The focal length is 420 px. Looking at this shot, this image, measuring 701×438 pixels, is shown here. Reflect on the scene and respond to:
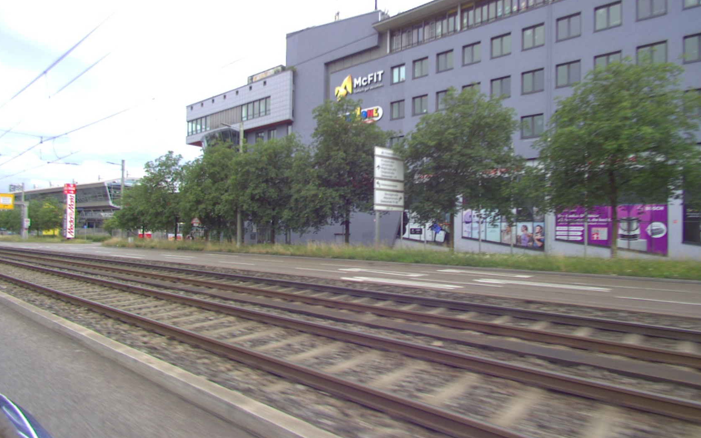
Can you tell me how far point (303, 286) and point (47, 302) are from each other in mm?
5532

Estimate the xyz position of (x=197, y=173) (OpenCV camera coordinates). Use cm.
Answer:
(-1457, -417, 4009)

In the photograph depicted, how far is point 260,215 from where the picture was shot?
33.3 meters

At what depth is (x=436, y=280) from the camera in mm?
13491

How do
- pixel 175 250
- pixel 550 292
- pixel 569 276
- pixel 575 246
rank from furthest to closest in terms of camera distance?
pixel 175 250 → pixel 575 246 → pixel 569 276 → pixel 550 292

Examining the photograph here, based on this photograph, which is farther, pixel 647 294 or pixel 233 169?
pixel 233 169

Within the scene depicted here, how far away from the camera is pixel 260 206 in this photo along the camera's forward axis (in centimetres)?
3484

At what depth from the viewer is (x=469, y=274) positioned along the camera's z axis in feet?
55.3

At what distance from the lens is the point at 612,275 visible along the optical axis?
15715 millimetres

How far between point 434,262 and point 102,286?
14522 mm

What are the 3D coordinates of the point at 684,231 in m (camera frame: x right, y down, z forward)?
(21.85, 0.83, 26.79)

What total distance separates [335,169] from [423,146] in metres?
6.33

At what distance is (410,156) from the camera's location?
81.3 ft

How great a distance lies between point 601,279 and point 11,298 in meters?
17.0

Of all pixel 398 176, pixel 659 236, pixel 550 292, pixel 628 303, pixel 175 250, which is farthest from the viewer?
pixel 175 250

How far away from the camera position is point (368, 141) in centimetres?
2790

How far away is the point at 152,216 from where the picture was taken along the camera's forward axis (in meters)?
44.1

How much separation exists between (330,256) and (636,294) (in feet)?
57.6

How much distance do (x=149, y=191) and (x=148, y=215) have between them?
2664mm

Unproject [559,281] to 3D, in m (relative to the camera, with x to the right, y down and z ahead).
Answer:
(7.02, 2.07, 13.86)

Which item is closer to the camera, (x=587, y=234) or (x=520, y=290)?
(x=520, y=290)

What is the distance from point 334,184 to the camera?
28366 mm

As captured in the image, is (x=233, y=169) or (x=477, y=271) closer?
(x=477, y=271)
